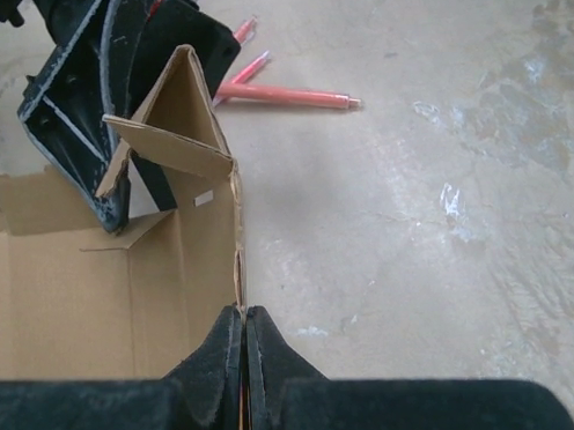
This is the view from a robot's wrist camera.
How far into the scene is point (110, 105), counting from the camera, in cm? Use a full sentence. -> From where the picture was taken, point (110, 105) is about 24.2 centimetres away.
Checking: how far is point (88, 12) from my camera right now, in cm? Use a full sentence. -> Relative to the camera, point (88, 12) sits at a depth of 24.1 centimetres.
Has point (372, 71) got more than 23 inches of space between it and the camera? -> nope
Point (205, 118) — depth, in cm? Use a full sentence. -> From where the picture was taken, point (205, 118) is about 18.6 centimetres away.
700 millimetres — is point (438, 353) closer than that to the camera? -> yep
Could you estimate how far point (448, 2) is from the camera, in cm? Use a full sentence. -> In this image, the depth of point (448, 2) is roughly 43.9 centimetres.
